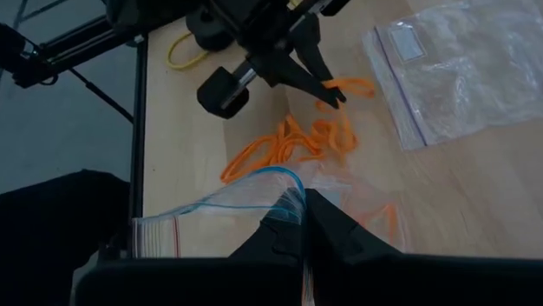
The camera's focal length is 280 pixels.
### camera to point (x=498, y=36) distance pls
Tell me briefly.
About 11.4 inches.

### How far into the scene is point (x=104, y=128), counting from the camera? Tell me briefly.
61.0 inches or so.

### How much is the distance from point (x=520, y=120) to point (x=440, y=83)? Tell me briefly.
Best guess: 3.0 inches.

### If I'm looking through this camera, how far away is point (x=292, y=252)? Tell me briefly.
Roughly 2.3 inches from the viewpoint.

